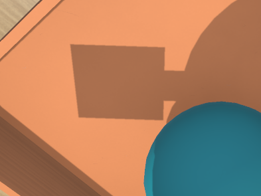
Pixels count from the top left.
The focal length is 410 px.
the ball seen at 222,180 further than 50 mm from cam
Answer:
Yes
More than 360 mm between the camera and the tray seen at 158,64?
Answer:
No
i need the depth for the surface at 123,168
Answer:
I'd estimate 190 mm.
What distance is the surface at 159,112 from the camera at?
Answer:
About 171 mm from the camera.
How far apart, point to point, are the surface at 5,92 and the ball seen at 222,180?
Answer:
I get 99 mm.
